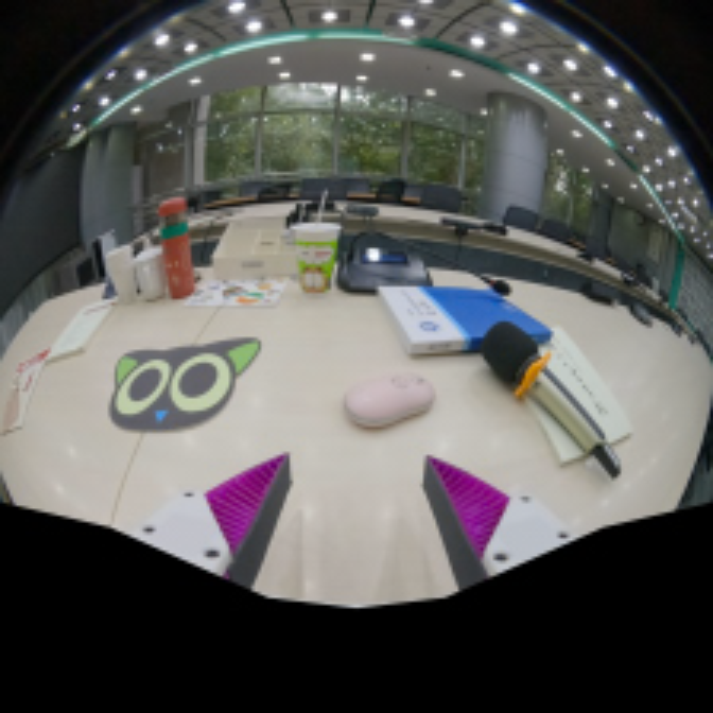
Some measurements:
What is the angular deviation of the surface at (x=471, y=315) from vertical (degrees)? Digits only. 86
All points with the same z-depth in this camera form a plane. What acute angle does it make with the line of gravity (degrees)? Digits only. 37
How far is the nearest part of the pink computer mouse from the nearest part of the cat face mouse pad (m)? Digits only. 0.14
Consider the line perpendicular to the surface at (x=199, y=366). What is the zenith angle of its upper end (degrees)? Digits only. 0
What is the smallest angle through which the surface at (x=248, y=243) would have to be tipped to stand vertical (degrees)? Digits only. 61
